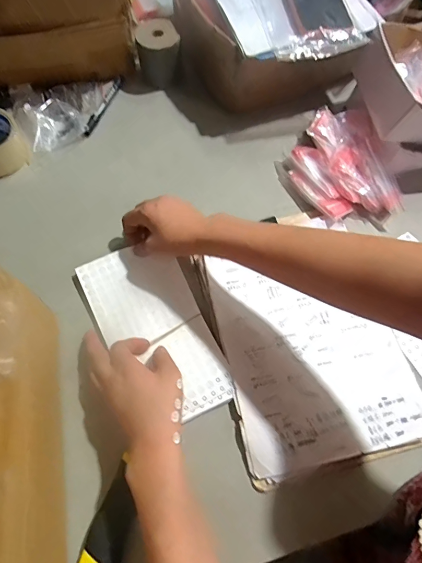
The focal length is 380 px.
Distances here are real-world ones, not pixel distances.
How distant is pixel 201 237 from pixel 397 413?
0.309 meters

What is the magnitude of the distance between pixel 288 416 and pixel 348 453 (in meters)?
0.075

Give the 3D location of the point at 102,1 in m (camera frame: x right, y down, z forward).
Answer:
(-0.154, -0.394, 0.513)

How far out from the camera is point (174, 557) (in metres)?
0.332

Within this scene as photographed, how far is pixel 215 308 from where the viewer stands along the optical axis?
505 mm

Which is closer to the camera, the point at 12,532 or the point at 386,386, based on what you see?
the point at 12,532

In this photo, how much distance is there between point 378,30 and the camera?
531mm

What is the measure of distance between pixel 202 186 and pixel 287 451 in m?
0.407

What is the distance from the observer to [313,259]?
0.353m

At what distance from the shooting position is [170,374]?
1.320 feet

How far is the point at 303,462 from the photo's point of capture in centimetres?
44.6

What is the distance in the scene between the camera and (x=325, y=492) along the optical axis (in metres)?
0.440

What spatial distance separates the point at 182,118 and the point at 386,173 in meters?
0.330

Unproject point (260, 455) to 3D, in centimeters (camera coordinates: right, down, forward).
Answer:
(5.5, 19.5, 44.6)

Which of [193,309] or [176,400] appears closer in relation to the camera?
[176,400]

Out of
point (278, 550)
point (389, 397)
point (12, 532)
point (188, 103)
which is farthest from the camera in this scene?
point (188, 103)

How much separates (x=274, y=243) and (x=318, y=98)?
44.8cm

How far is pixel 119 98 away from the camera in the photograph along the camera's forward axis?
0.632 m

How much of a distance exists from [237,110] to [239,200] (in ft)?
0.508

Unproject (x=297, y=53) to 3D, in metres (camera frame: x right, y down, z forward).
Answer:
(0.117, -0.310, 0.505)

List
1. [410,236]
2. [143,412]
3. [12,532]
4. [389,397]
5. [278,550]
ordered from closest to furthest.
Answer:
[12,532] → [143,412] → [278,550] → [389,397] → [410,236]

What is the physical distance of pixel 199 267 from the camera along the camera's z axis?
20.52 inches

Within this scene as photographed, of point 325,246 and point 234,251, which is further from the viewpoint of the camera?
point 234,251
